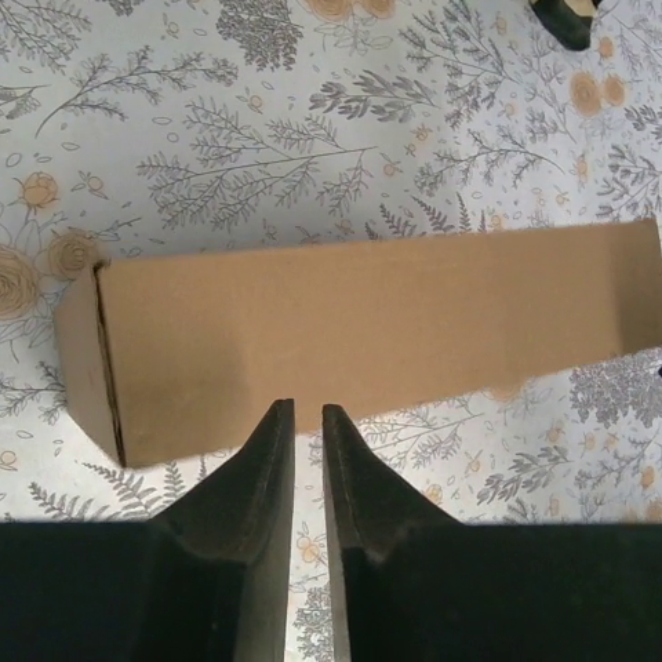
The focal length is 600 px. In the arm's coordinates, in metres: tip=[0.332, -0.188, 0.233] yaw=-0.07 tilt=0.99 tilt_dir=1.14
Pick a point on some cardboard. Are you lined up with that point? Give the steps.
Cardboard: at (375, 327)
Spot straight below the gripper: (131, 378)
Gap right in the image ≈ 0.042 m
Gap up in the image ≈ 0.023 m
Image right, in the arm's axes = (cos(yaw), sin(yaw)) = (cos(-0.07), sin(-0.07)) = (0.998, -0.070)
Image up, in the arm's axes = (-sin(yaw), cos(yaw)) = (0.070, 0.998)
Move = gap right × image right + gap up × image up = 0.042 × (0.998, -0.070) + 0.023 × (0.070, 0.998) = (0.044, 0.020) m
New position = tip + move = (0.332, -0.188) + (0.044, 0.020) = (0.376, -0.168) m
Length of the move = √(0.044² + 0.020²) = 0.048 m
Lined up (within 0.02 m)? 0.048 ≥ 0.02, so no
